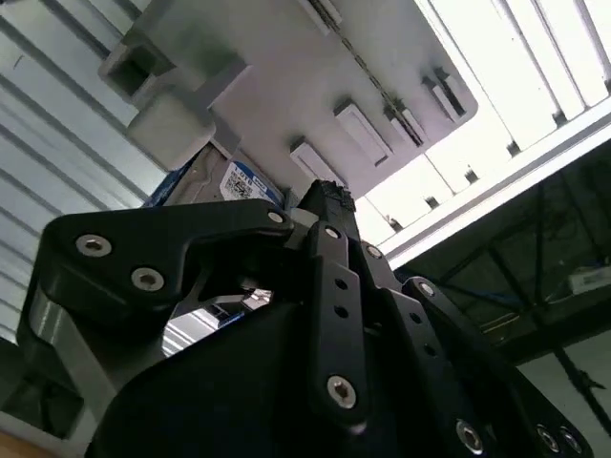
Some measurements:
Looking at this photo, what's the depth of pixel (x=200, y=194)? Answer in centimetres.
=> roughly 23.1 centimeters
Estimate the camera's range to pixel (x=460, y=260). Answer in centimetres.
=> roughly 136.6 centimeters
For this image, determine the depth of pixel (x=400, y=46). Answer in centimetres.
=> roughly 27.1 centimeters
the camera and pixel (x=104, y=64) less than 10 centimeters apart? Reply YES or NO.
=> NO
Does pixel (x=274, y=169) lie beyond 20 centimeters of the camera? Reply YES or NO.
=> YES
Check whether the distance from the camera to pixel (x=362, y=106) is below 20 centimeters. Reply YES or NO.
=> NO
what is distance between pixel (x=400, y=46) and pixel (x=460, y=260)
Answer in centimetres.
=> roughly 122.9 centimeters
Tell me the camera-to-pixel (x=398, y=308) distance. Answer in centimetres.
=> roughly 9.3 centimeters
